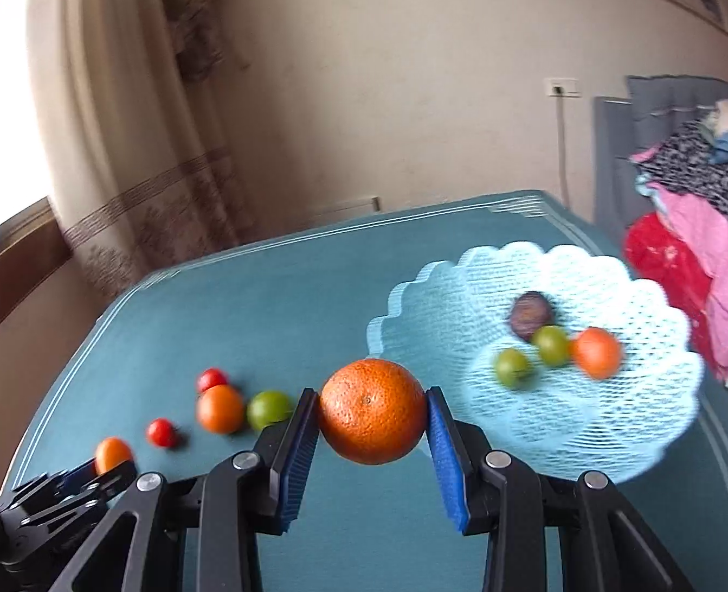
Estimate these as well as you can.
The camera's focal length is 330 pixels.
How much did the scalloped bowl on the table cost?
I can't tell its price from the photo.
Can you tell how far the basket near (618, 441) is from the camera? Tell me briefly.
Maybe 0.137 m.
Depth reading at the spot at pixel (598, 210)? Tell me briefly.
It's 1.351 m away.
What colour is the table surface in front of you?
Dark teal blue.
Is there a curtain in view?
Yes, at the left.
Give me the depth of the orange near (372, 411). Tell me briefly.
Around 0.100 m.
